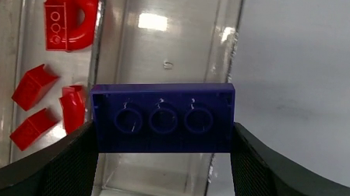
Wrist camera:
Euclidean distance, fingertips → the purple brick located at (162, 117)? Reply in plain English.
Right now, the purple brick located at (162, 117) is 2.1 cm from the gripper tips.
